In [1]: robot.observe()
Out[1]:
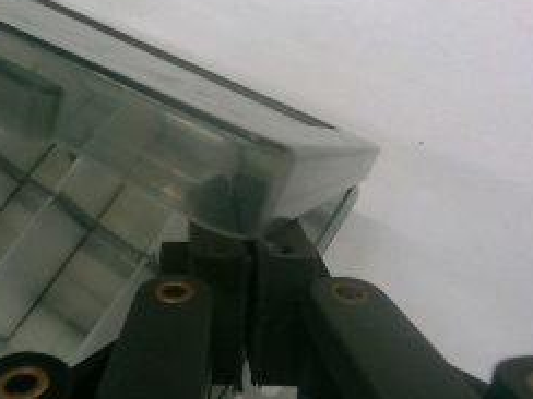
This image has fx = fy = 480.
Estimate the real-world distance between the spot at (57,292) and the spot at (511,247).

0.194 metres

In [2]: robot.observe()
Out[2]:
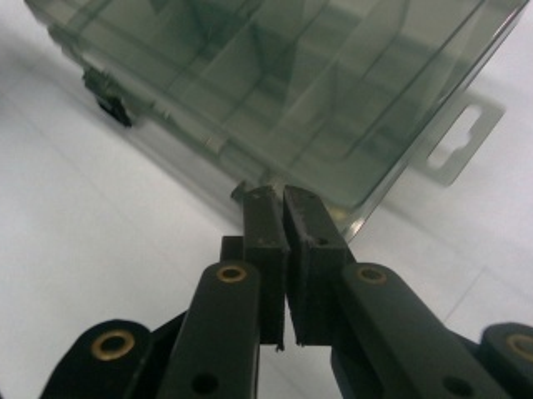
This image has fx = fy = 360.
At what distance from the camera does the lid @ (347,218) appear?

0.133 metres

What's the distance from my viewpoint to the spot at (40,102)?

0.242 metres

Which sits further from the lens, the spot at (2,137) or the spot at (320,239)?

the spot at (2,137)

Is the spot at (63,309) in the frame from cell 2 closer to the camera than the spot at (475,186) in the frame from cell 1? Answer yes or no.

yes

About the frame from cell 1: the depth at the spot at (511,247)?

0.209 metres

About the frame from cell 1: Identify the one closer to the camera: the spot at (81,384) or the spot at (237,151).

the spot at (81,384)

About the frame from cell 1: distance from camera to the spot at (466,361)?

0.193 metres

